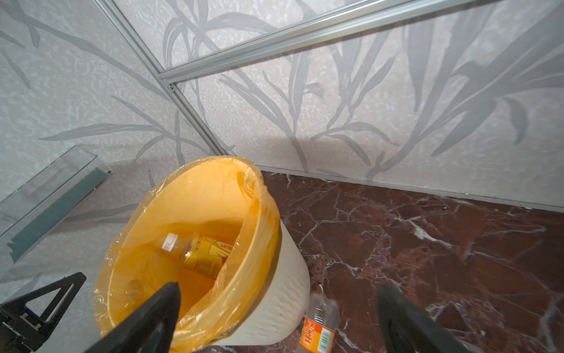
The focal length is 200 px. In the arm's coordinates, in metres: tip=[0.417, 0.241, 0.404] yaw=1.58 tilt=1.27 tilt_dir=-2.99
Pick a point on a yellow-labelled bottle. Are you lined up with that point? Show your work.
Yellow-labelled bottle: pixel (204, 253)
Where the gripper would land, going straight down: below the image
Offset right in the image ~ -0.228 m
Offset up in the image ~ 0.136 m
Image right, in the arm's axes = (cos(yaw), sin(yaw)) = (cos(1.58), sin(1.58)) = (-0.009, 1.000)
Image up, in the arm's axes = (-sin(yaw), cos(yaw)) = (-1.000, -0.009)
Move = offset right * image right + offset up * image up = -0.228 * (-0.009, 1.000) + 0.136 * (-1.000, -0.009) = (-0.134, -0.229) m
New position = tip + move = (0.417, 0.241) + (-0.134, -0.229) = (0.283, 0.012) m
Length of the move = sqrt((-0.134)**2 + (-0.229)**2) = 0.265 m
Lined up (within 0.02 m)? 0.265 >= 0.02, so no
